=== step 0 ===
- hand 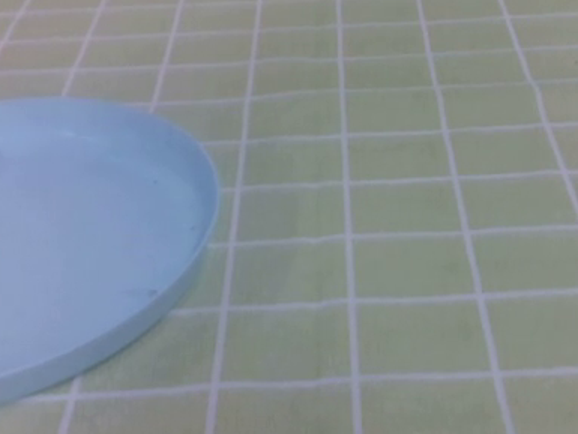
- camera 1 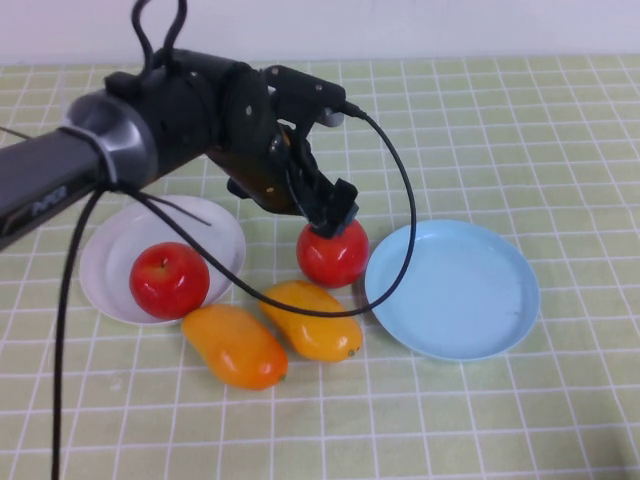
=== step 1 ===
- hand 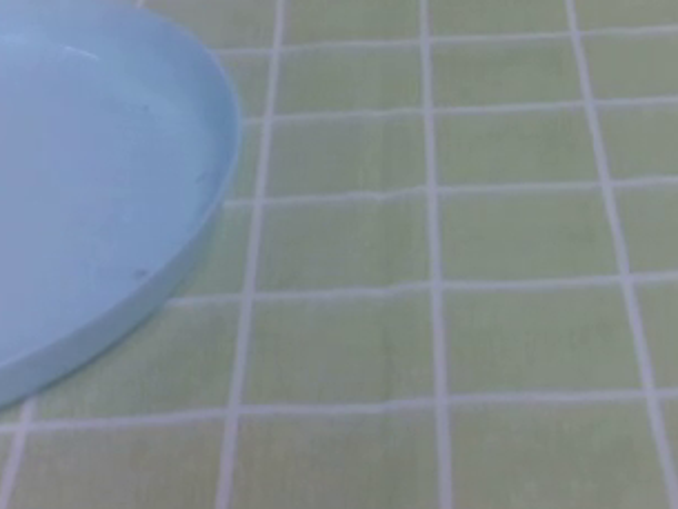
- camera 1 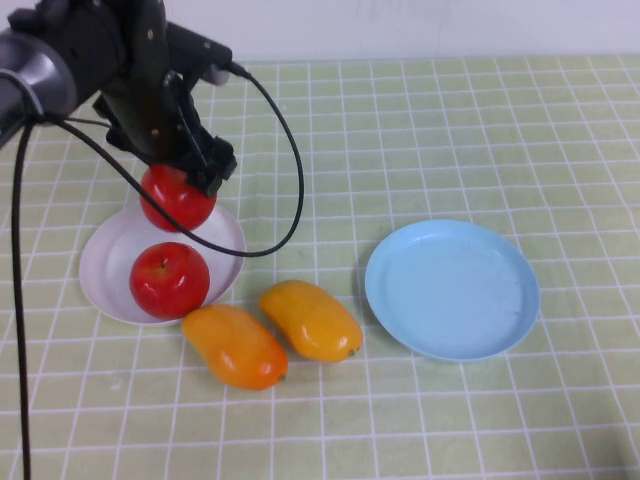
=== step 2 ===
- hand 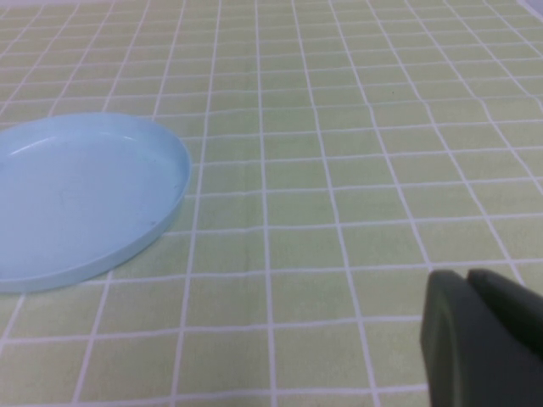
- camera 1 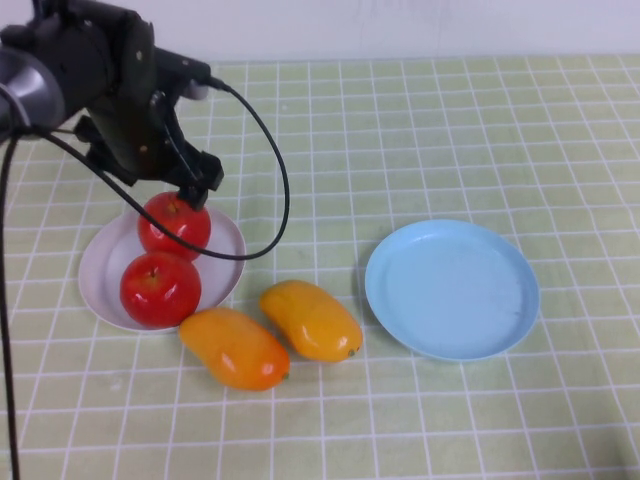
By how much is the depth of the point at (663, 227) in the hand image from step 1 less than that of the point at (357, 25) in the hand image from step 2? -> 0.278 metres
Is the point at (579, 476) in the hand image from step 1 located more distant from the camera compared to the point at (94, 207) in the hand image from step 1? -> no
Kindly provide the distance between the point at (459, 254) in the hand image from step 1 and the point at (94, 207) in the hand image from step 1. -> 0.108 metres
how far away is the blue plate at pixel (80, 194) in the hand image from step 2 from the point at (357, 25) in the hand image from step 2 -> 0.429 metres
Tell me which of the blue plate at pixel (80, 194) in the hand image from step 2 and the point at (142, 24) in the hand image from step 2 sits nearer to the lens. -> the blue plate at pixel (80, 194) in the hand image from step 2
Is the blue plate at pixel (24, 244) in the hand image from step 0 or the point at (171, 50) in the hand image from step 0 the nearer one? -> the blue plate at pixel (24, 244) in the hand image from step 0
